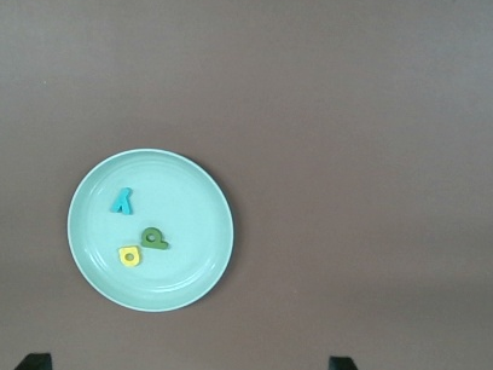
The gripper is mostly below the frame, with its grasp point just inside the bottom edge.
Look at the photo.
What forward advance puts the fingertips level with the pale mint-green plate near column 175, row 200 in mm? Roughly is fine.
406

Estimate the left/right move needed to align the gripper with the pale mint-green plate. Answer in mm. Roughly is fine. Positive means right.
-45

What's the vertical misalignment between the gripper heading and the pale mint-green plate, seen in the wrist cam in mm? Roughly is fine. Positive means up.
+9

